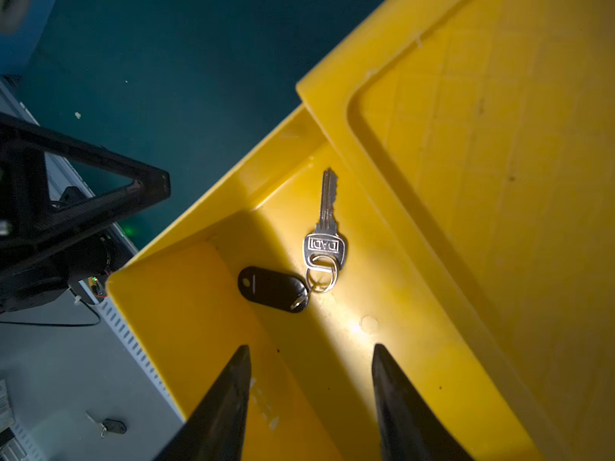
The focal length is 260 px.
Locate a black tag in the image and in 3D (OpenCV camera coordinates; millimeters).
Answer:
[107, 427], at (-343, 314, 452)

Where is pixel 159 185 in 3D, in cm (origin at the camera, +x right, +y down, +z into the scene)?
(-7.8, -2.2, 13.4)

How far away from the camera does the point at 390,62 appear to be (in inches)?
2.50

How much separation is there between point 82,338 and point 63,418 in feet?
0.563

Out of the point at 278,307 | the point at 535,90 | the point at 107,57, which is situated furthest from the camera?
the point at 107,57

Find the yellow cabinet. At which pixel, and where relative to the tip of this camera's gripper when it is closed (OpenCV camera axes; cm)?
[515,200], offset (5.3, -5.4, -3.1)

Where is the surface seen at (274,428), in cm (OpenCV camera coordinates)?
(-1.8, 9.9, 14.3)

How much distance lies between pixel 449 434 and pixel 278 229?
0.373 ft

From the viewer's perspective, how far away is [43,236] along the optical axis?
9.9cm

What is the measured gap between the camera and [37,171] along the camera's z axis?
0.314ft

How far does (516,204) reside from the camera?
66 mm

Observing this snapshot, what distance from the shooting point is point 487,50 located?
0.200 feet

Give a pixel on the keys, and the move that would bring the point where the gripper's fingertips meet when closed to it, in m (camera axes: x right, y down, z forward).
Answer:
[325,235], offset (0.011, -0.045, 0.048)

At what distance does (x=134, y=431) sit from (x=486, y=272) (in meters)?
0.584

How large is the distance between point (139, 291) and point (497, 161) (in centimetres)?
14.2

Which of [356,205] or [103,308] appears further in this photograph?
[103,308]

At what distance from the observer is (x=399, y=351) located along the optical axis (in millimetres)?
149

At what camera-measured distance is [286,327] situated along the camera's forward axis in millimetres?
165

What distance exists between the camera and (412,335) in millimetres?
145
